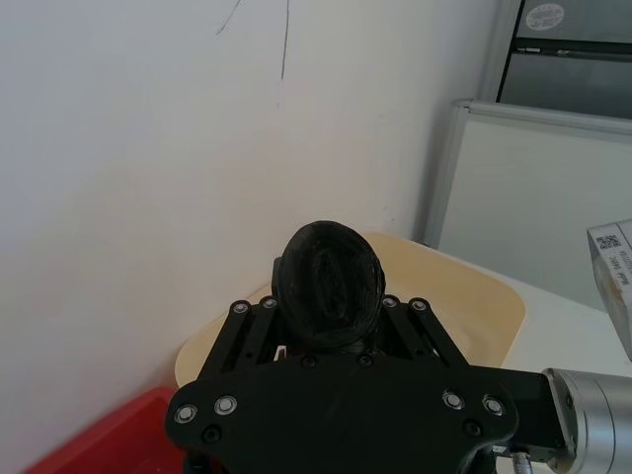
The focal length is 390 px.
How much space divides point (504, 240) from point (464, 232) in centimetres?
6.9

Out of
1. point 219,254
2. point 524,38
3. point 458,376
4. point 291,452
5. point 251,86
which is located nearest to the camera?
point 291,452

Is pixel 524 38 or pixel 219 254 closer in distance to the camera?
pixel 219 254

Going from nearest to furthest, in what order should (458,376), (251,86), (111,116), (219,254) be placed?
1. (458,376)
2. (111,116)
3. (251,86)
4. (219,254)

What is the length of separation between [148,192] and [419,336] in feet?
0.74

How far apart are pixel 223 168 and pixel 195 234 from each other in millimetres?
62

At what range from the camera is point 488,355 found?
1.508 ft

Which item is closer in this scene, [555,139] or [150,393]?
[150,393]

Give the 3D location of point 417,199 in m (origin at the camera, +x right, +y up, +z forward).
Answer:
(0.199, 0.075, 0.758)

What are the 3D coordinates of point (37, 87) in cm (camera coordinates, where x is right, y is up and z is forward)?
(-15.0, 8.2, 20.7)

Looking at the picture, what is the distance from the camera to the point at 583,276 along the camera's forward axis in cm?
66.8

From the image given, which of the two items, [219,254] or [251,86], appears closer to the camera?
[251,86]

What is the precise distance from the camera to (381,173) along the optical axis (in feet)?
1.91

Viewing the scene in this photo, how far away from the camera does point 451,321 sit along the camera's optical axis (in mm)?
522

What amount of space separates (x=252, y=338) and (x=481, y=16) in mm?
754

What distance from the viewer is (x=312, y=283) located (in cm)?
14.8

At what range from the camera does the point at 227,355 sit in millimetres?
135

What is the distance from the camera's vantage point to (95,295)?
283mm

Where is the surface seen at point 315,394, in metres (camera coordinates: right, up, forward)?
(0.000, -0.043, 0.106)

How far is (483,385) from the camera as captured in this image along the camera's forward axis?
109 millimetres

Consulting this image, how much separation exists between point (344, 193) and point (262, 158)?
174 mm

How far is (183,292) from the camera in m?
0.35

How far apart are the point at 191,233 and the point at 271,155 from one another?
0.11 m
